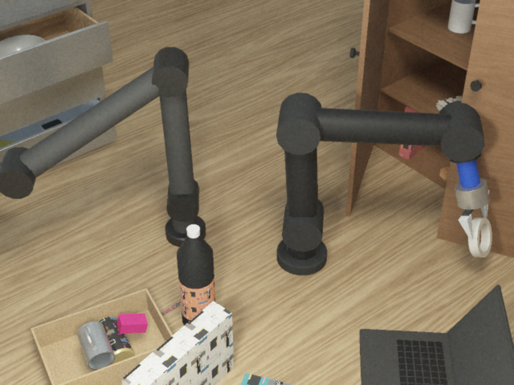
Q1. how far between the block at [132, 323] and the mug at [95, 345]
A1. 0.12 meters

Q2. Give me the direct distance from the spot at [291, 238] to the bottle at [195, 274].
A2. 0.33 meters

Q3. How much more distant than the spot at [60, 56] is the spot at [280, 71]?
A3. 0.72 meters

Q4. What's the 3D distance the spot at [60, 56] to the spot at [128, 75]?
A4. 0.71 meters

